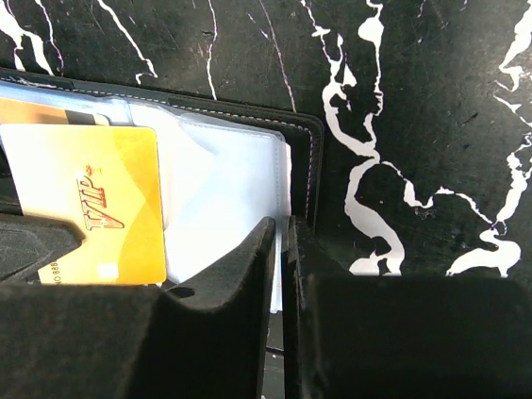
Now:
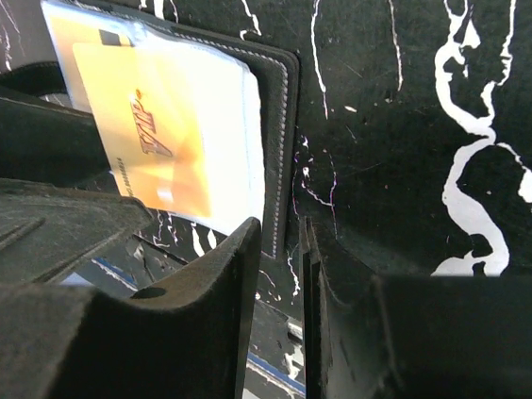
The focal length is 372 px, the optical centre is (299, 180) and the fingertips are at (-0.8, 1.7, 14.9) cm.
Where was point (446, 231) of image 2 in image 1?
[352, 237]
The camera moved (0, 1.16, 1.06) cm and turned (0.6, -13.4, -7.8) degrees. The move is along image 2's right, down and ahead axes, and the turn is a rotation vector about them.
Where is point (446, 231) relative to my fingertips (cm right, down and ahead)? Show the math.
Match in image 1: (352, 237)
Lens distortion: small
Without the rotation = (352, 237) rotated by (-0.6, 13.4, 7.8) degrees = (436, 258)
Shift in y = 258 - 231 = 27 px
Pixels from centre = 258 - 180 = 78 px
Depth = (focal length × move down - pixels from centre × move ahead) / shift = (372 × 1.16 - 78 × 1.06) / 27 = (431.52 - 82.68) / 27 = 348.84 / 27 = 12.9 cm
Right of the camera = (x - centre x) × depth / focal length = (446 - 299) × 12.9 / 372 = 5.1 cm
Down from the camera = (y - centre y) × depth / focal length = (231 - 180) × 12.9 / 372 = 1.8 cm
From the fingertips = (right, down, depth) - fingertips = (5.1, 1.8, 12.9) - (-0.8, 1.7, 14.9) = (5.9, 0.1, -2.0) cm
Between the fingers? no
